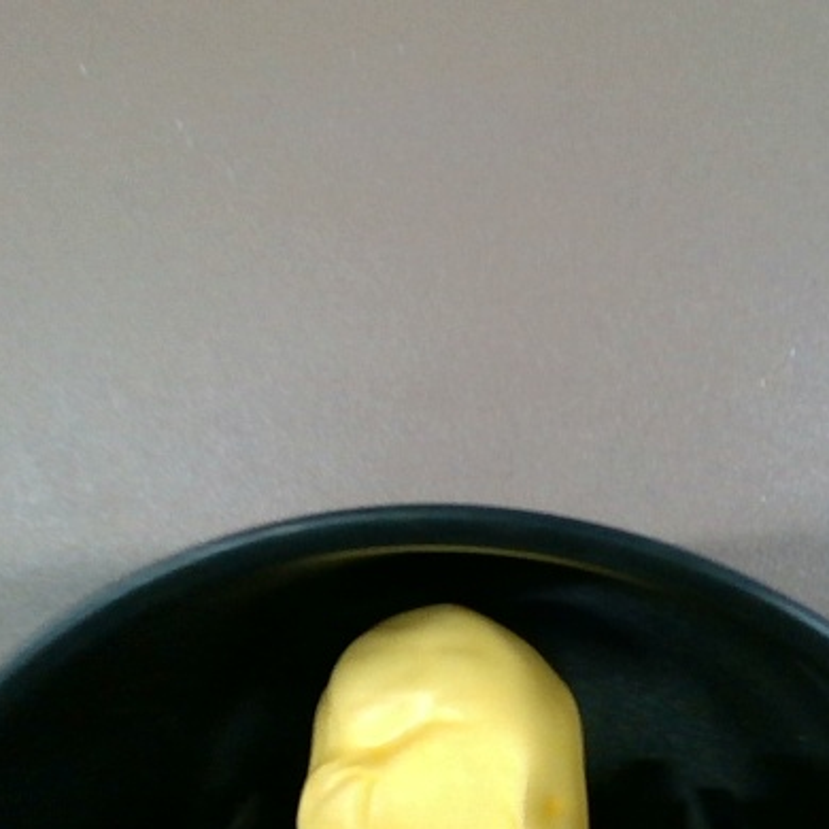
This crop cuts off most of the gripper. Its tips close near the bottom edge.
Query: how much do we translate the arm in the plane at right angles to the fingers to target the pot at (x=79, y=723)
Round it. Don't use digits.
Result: left by six centimetres; up by three centimetres
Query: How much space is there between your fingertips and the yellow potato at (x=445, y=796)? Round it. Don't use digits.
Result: five centimetres
